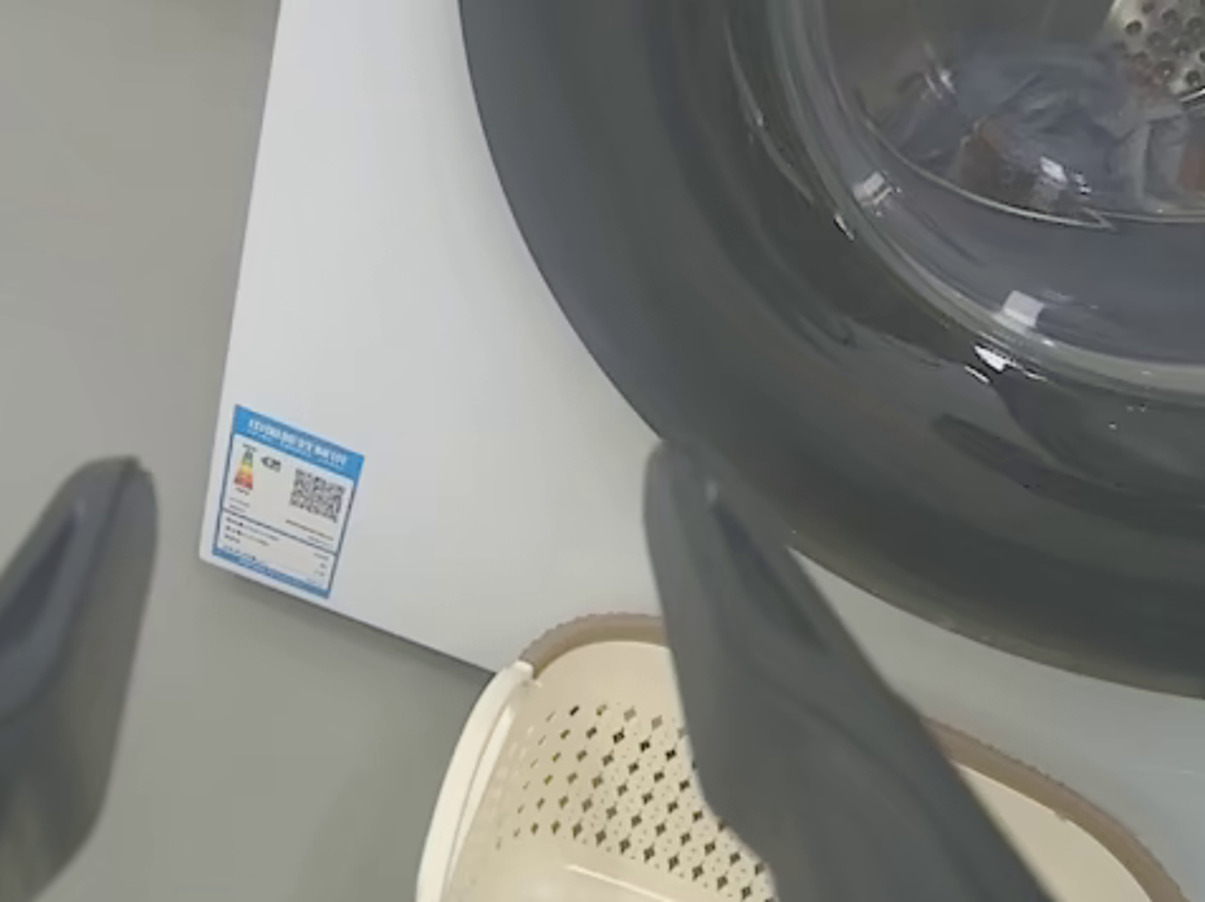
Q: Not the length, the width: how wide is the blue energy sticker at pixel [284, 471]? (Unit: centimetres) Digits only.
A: 6.7
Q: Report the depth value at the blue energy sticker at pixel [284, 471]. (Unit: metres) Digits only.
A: 0.608
